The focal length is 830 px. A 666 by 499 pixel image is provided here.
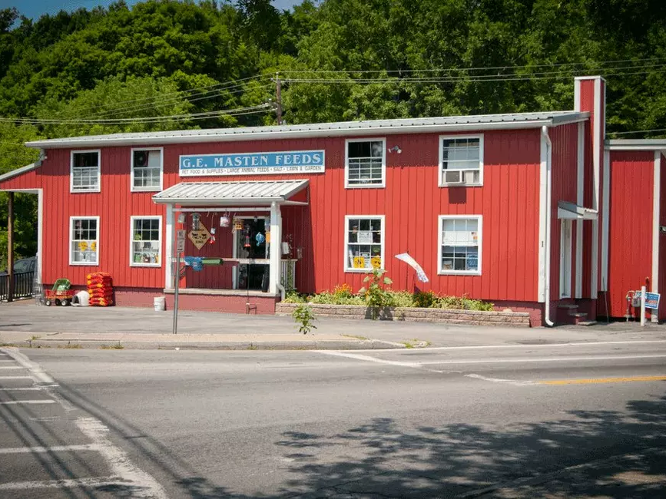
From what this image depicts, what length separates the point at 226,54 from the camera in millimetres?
7796

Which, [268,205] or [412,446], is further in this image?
[268,205]

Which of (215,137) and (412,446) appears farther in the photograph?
(215,137)

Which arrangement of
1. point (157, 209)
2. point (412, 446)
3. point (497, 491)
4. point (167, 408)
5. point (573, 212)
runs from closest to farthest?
1. point (497, 491)
2. point (412, 446)
3. point (167, 408)
4. point (573, 212)
5. point (157, 209)

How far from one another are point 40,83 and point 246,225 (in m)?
39.7

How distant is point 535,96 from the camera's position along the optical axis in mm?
44171

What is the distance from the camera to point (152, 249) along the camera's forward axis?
28.9 metres

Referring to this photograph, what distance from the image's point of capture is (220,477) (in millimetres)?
7288

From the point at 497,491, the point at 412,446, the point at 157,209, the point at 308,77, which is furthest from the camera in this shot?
the point at 308,77

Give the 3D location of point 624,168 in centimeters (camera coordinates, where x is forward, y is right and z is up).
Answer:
(2670, 933, 259)

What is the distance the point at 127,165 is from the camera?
29.4 m

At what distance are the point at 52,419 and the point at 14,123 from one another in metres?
51.8

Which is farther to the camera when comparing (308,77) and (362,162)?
(308,77)

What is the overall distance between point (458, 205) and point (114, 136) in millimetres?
12991

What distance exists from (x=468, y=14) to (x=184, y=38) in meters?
20.7

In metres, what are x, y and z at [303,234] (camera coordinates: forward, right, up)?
(27.00, -0.94, 0.48)

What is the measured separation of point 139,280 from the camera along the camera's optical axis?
28.8 meters

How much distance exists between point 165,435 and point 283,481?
6.80 ft

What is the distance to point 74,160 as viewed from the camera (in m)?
30.4

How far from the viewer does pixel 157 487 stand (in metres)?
6.97

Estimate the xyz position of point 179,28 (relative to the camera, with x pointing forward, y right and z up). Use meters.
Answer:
(56.33, -10.37, 14.96)

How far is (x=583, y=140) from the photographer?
26527 mm

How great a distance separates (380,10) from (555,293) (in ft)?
83.5
